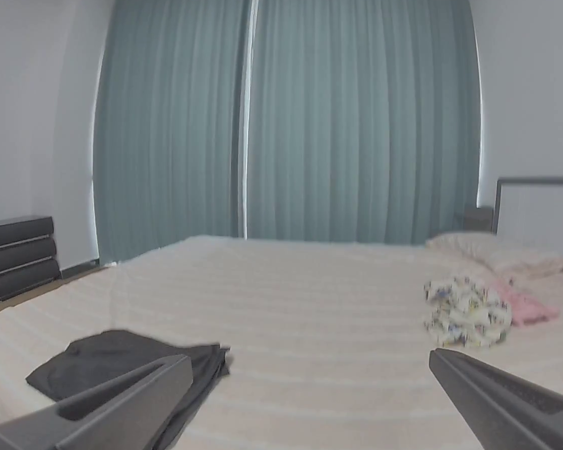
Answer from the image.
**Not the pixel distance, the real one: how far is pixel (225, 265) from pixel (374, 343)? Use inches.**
29.4 inches or so.

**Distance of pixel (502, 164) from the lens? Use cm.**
It's roughly 133.6 centimetres from the lens.

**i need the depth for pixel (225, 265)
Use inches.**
It's 44.0 inches away.

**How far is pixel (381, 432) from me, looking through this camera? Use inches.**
Looks like 11.6 inches.

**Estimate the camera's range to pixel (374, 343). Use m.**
Maybe 0.527 metres.

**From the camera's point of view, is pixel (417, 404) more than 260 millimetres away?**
yes

